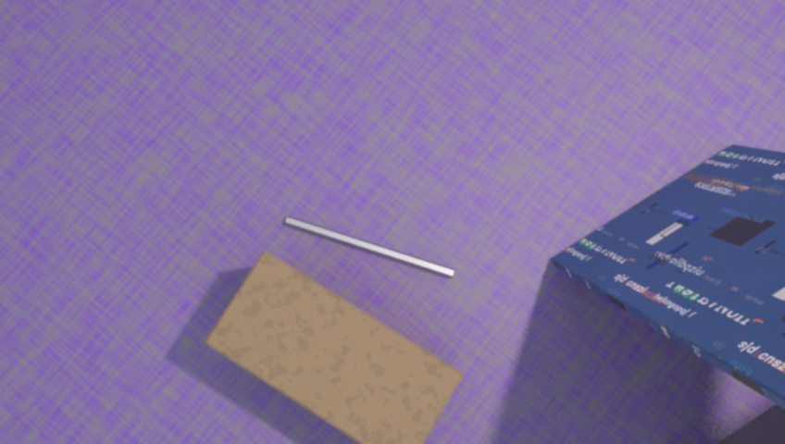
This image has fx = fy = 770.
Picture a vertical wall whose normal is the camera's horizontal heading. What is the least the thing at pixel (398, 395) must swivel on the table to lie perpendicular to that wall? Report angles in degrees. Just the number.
55

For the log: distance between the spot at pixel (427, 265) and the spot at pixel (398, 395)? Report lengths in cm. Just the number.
5.5

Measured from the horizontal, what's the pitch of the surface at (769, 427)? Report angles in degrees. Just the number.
90

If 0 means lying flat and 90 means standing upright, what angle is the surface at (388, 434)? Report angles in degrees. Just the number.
0

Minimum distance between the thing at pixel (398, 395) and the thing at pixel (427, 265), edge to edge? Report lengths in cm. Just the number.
1.2

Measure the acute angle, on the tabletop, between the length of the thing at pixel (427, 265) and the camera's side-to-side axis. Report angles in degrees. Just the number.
18

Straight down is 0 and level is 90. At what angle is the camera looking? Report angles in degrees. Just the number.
9

